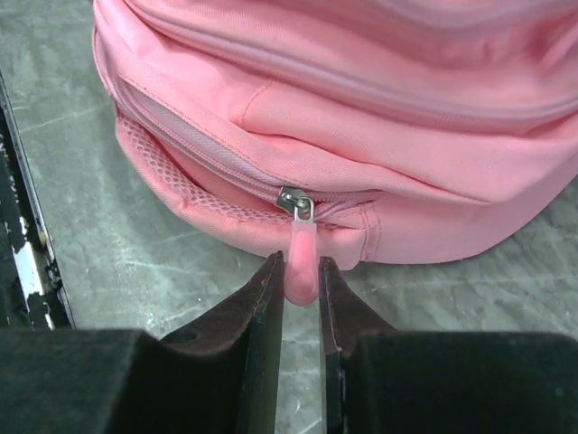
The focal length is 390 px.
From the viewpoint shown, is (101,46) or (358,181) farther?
(101,46)

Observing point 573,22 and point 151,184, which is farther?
point 151,184

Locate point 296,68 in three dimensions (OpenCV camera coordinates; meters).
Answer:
(0.003, -0.059, 0.154)

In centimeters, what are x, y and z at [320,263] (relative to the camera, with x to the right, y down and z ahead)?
(1.1, 1.6, 13.5)

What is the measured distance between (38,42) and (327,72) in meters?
0.23

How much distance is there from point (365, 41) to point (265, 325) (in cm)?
11.7

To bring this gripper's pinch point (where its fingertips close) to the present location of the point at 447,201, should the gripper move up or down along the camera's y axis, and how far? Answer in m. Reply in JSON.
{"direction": "up", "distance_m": 0.024}

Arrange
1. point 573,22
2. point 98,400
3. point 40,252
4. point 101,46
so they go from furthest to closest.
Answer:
point 40,252 → point 101,46 → point 573,22 → point 98,400

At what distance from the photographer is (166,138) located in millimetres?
175

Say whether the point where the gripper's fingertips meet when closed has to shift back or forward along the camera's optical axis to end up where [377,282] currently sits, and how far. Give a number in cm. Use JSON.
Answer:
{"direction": "forward", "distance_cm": 6.5}

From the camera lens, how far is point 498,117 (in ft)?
0.48

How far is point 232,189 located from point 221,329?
0.336ft

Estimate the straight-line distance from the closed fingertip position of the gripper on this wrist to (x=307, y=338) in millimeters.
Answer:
74

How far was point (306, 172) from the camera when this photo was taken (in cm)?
15.5

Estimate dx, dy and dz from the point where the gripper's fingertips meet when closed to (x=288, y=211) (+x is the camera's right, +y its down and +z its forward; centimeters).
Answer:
(-0.5, -2.0, 1.1)

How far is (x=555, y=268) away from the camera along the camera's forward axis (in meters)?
0.21

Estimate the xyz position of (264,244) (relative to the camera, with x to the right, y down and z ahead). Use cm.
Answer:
(-1.1, 1.2, 17.4)

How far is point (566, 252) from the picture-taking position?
0.703ft

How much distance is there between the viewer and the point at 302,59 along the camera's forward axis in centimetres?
15.2

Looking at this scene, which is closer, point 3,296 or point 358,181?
point 358,181

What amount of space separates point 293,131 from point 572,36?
0.373 ft

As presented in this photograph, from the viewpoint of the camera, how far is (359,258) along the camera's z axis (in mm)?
184

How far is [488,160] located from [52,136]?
247mm

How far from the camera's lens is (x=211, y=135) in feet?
0.51

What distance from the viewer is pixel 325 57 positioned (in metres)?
0.15

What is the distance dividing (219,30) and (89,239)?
0.14 m

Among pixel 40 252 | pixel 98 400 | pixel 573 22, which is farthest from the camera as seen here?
pixel 40 252
